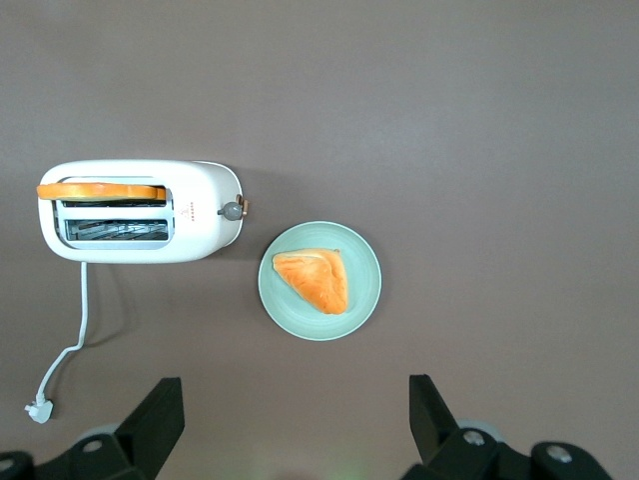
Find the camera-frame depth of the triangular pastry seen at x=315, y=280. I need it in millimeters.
600
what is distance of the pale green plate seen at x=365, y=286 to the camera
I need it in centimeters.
64.1
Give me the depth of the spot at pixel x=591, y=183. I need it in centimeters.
62.8
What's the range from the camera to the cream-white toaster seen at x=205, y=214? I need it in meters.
0.473
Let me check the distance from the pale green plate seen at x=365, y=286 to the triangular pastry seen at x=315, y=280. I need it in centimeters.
9.4
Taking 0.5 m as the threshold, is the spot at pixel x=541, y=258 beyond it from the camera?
yes
